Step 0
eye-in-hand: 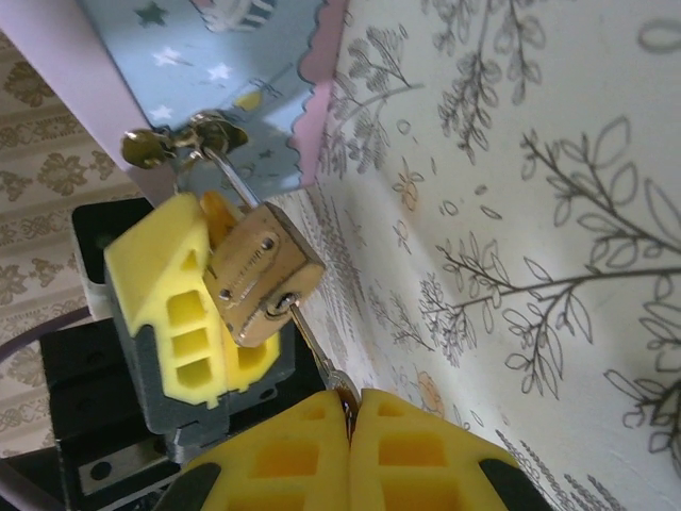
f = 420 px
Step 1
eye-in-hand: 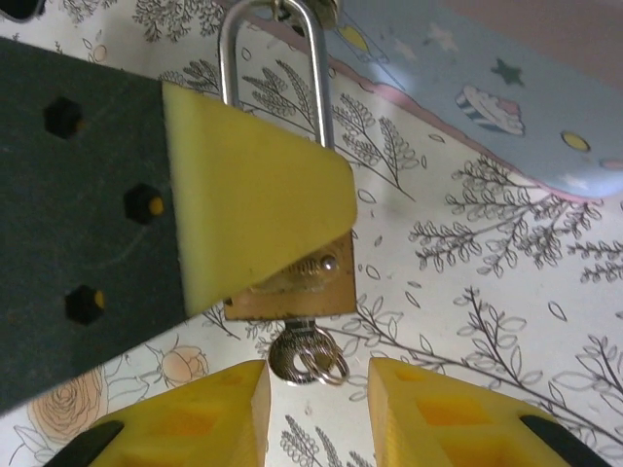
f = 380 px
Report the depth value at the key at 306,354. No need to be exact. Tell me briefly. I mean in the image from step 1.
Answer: 0.09 metres, roughly.
